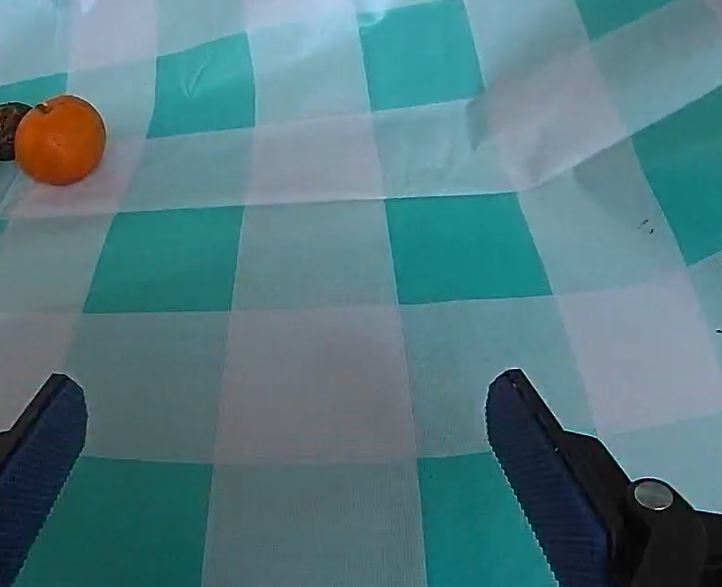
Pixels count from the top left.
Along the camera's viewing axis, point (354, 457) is 15.3 centimetres out.
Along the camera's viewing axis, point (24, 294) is 18.9 centimetres out.
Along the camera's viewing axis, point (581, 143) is 21.1 centimetres out.
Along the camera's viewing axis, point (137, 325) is 18.2 centimetres out.
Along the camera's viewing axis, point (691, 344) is 17.3 centimetres out.
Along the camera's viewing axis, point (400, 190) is 22.8 centimetres out.
